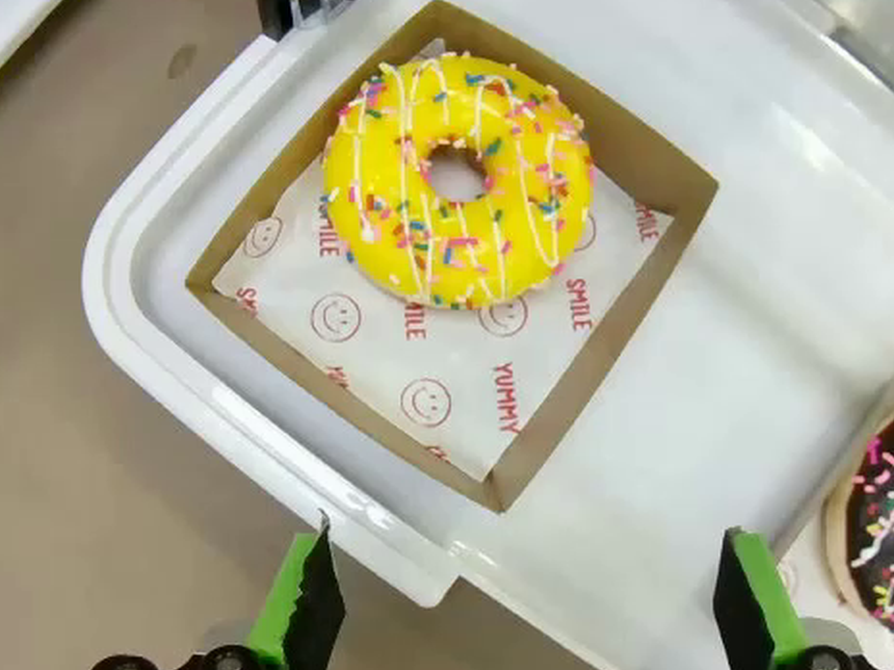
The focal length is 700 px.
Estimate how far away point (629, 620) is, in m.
0.237
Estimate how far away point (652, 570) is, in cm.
24.4
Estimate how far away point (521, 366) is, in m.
0.249
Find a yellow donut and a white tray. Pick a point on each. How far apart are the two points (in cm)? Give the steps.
Yellow donut: at (442, 253), depth ~ 22.0 cm
White tray: at (852, 243), depth ~ 27.9 cm
Offset across the image ~ 17.2 cm
Depth offset = 27.9 - 22.0 = 5.9 cm
Distance = sqrt(offset across the image**2 + depth offset**2) = sqrt(17.2**2 + 5.9**2) = 18.2 cm
